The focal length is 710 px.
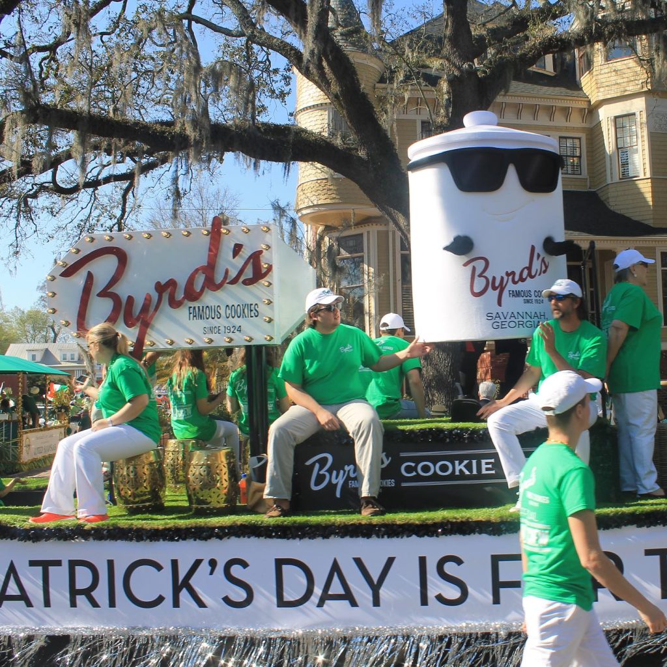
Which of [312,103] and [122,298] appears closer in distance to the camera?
[122,298]

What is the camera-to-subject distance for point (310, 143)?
31.6 feet

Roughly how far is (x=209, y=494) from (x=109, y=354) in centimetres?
118

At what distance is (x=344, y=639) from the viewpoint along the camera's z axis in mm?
4074

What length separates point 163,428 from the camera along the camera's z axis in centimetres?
1142

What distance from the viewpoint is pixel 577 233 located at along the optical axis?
17.8 metres

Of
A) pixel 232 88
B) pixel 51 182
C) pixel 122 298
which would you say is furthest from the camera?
pixel 51 182

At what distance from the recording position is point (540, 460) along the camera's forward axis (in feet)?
8.92

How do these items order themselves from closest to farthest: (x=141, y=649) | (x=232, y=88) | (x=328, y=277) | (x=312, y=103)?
(x=141, y=649) → (x=232, y=88) → (x=328, y=277) → (x=312, y=103)

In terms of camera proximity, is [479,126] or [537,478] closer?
[537,478]

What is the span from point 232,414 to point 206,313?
2441 mm

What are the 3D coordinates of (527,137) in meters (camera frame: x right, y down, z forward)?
(1.35, -1.36, 4.95)

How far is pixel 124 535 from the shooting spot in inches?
170

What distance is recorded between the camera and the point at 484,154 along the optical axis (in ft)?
15.8

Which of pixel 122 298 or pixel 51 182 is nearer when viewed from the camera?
pixel 122 298

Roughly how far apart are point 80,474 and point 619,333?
3.62m

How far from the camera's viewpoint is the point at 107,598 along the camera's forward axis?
4.27m

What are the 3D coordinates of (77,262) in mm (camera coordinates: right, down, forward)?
(-1822, -504, 5090)

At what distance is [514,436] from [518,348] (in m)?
1.27

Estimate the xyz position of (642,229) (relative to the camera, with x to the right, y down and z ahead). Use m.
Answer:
(7.93, -2.67, 18.33)

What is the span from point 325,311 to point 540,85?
17.4m

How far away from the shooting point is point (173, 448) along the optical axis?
19.3 ft

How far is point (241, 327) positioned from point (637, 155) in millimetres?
17285
